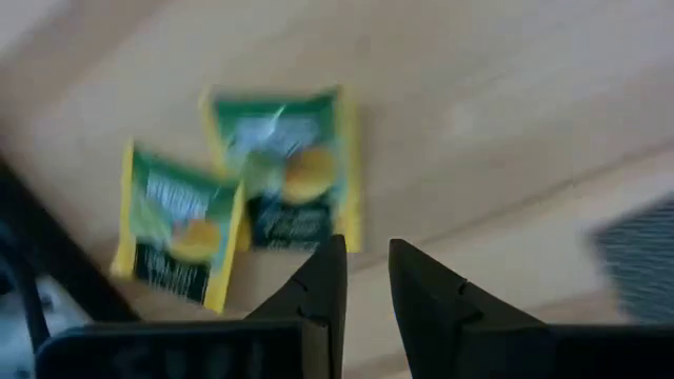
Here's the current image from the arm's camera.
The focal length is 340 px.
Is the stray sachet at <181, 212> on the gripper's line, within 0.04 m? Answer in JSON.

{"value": false}

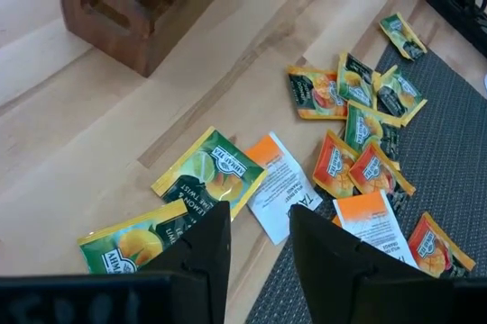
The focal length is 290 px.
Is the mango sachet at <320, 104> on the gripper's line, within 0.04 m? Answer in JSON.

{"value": false}

